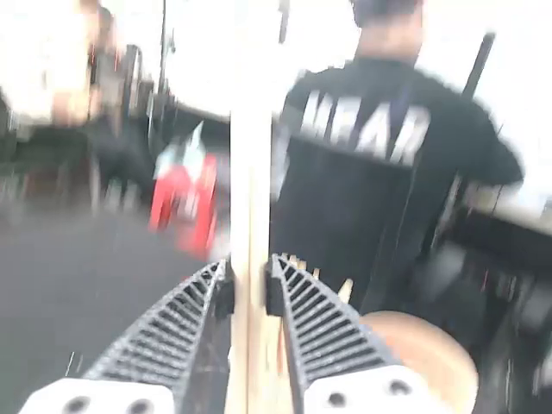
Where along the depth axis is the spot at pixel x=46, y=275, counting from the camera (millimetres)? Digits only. 511
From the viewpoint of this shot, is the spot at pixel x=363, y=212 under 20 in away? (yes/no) No
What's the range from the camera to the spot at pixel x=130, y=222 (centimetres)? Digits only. 67.0
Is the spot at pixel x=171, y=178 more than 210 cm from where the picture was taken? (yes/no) No
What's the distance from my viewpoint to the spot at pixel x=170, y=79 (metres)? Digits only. 2.034
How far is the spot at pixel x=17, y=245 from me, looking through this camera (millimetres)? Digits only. 561
